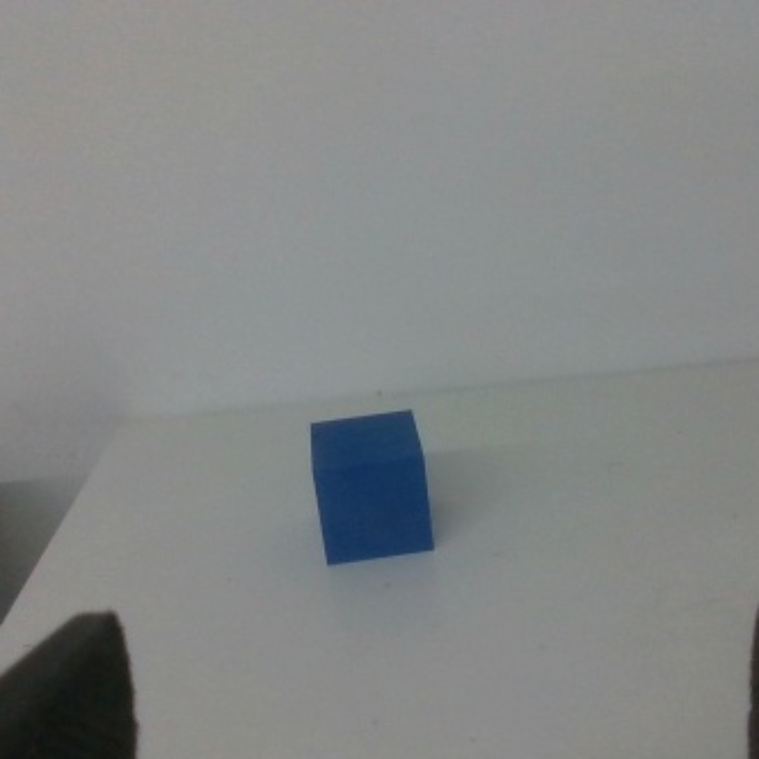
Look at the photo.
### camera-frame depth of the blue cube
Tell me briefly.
Roughly 46.9 cm from the viewpoint.

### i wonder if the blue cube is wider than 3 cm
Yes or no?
Yes

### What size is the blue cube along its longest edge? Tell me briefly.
About 7.0 cm.

